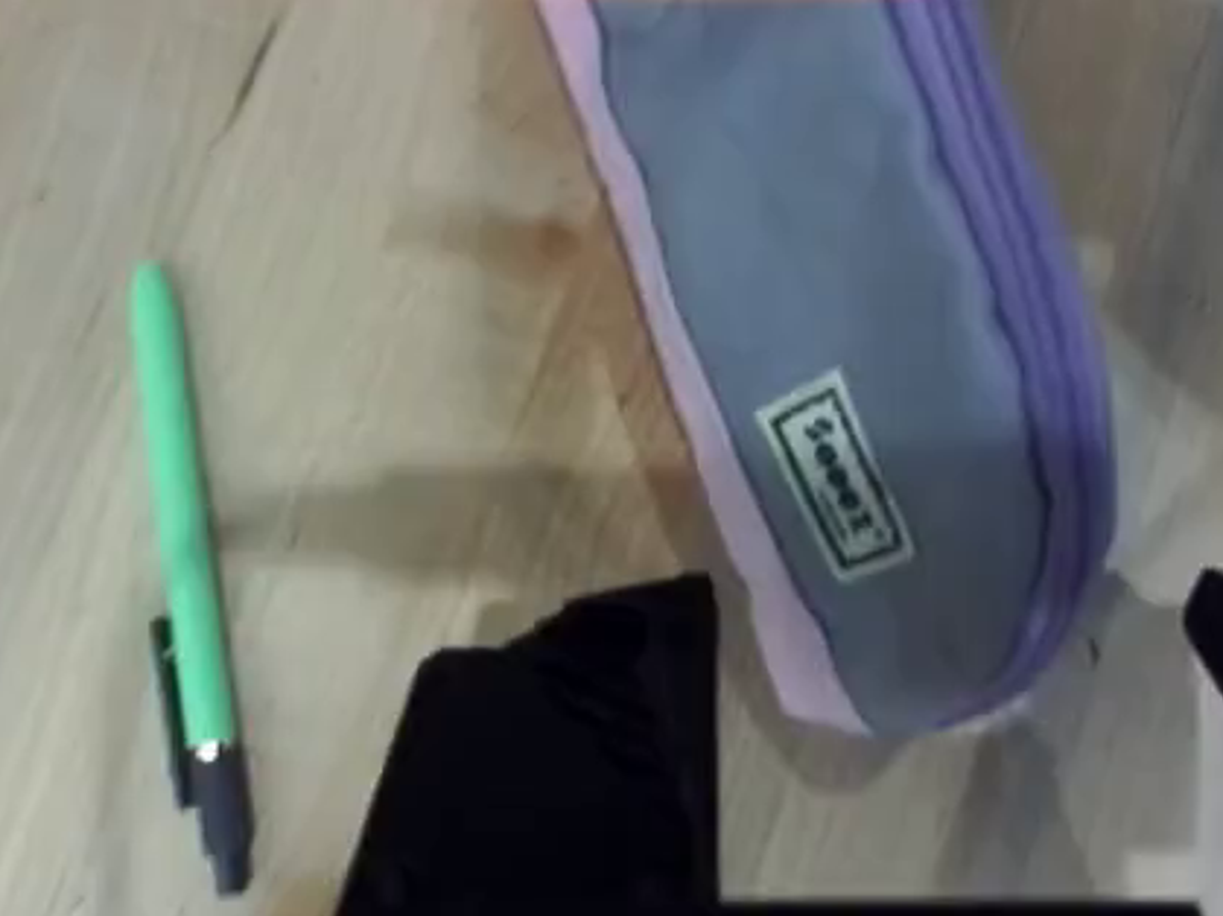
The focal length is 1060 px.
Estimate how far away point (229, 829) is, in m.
0.24
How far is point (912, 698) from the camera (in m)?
0.22
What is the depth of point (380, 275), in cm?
26.2
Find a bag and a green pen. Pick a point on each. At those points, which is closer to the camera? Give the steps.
Bag: pixel (874, 430), depth ≈ 20.1 cm
Green pen: pixel (182, 561), depth ≈ 24.4 cm
Comparison: 20.1 < 24.4
Closer: bag
